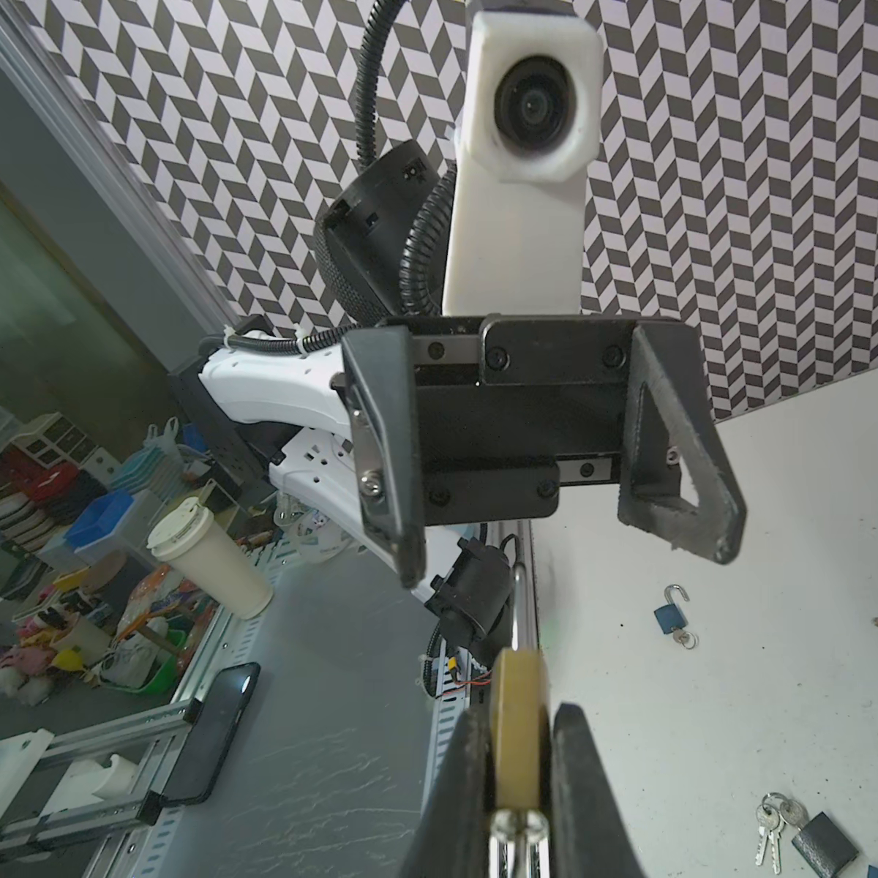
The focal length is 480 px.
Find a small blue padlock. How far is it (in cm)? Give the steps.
Position in the image: (672, 617)
Edge pixels: (667, 586), (679, 643)
Size in the image = √((679 − 667)² + (643 − 586)²) = 58 px
Physical size ≈ 5.8 cm
Depth = focal length × physical size / size in the image = 480 × 5.8 / 58 = 48.0 cm
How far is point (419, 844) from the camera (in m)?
0.058
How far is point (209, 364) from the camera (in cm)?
40.9
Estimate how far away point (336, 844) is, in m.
0.481
